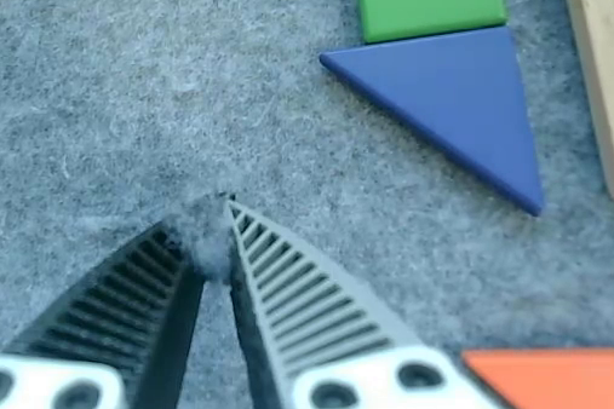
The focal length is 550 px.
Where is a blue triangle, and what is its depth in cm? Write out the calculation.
Position in the image: (453, 85)
Edges: (427, 138), (505, 28)
Span in pixels = √((505 − 427)² + (138 − 28)²) = 135 px
Actual span ≈ 3.3 cm
Depth = focal length × actual span ÷ span in pixels = 550 × 3.3 ÷ 135 = 13.4 cm
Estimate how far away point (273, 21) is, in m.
0.16
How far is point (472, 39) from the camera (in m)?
0.13
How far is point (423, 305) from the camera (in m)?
0.13
